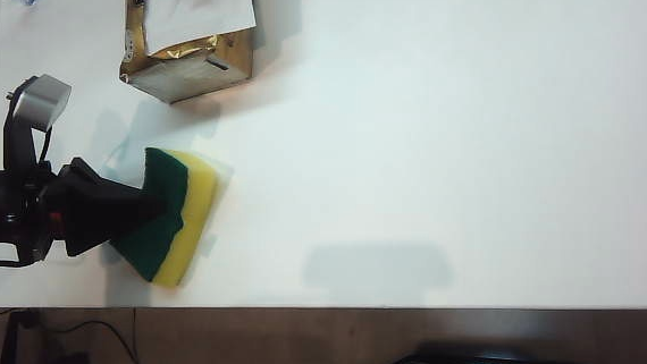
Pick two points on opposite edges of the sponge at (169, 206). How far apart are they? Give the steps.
Physical size ≈ 11.1 cm
Endpoints: (142, 277), (189, 154)
Size in pixels = √((189 - 142)² + (277 - 154)²) = 132 px
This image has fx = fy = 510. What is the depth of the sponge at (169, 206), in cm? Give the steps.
Distance from the camera = focal length × physical size / size in pixels = 510 × 11.1 / 132 = 42.9 cm
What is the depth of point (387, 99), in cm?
33.0
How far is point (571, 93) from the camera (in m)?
0.266
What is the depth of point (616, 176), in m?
0.250
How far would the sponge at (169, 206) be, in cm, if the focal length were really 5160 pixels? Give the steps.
Distance from the camera = focal length × physical size / size in pixels = 5160 × 11.1 / 132 = 433.9 cm
